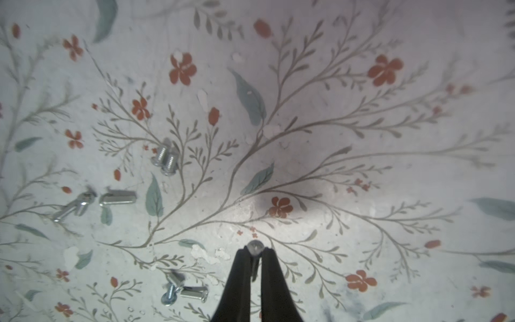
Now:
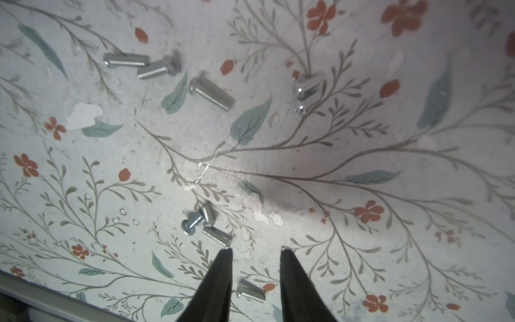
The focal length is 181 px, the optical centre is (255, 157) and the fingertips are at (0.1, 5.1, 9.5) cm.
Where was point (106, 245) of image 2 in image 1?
out of view
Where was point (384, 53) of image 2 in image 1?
[191, 98]
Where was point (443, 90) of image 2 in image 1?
[247, 91]
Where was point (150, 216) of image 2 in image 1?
[147, 302]
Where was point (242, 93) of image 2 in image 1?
[136, 184]
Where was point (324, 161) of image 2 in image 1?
[217, 192]
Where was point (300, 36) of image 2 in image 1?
[139, 127]
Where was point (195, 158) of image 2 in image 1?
[143, 244]
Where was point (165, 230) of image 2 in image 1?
[163, 308]
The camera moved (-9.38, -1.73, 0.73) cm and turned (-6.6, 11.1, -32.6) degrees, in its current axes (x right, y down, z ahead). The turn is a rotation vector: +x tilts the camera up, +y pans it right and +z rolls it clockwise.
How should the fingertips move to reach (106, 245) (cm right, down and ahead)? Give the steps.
Match in image 1: out of view, so can't triangulate
Estimated depth ≈ 15.7 cm
Right of the camera ≈ -13.0 cm
Down from the camera ≈ 7.2 cm
From the fingertips = (right, down, depth) − fingertips = (-13.0, 7.2, 15.7) − (0.1, 5.1, 9.5) = (-13.1, 2.1, 6.2) cm
Would the fingertips close on that exact spot? no
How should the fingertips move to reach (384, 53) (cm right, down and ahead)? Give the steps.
Match in image 1: (191, 98)
Lens distortion: small
Corrected for the turn = (191, 98) rotated by (6.6, -11.1, 32.6) degrees = (201, 30)
Shift in x = 201 − 384 = -183 px
Pixels from centre = 201 − 255 = -54 px
Depth = (focal length × move right − pixels from centre × move ahead) ÷ shift = (181 × (-9.38) − (-54) × 0.73) ÷ (-183) = (-1697.78 − (-39.42)) ÷ (-183) = -1658.36 ÷ (-183) = 9.1 cm
Right of the camera ≈ 6.5 cm
Down from the camera ≈ -4.9 cm
From the fingertips = (right, down, depth) − fingertips = (6.5, -4.9, 9.1) − (0.1, 5.1, 9.5) = (6.4, -10.0, -0.4) cm
Would the fingertips close on that exact spot? no
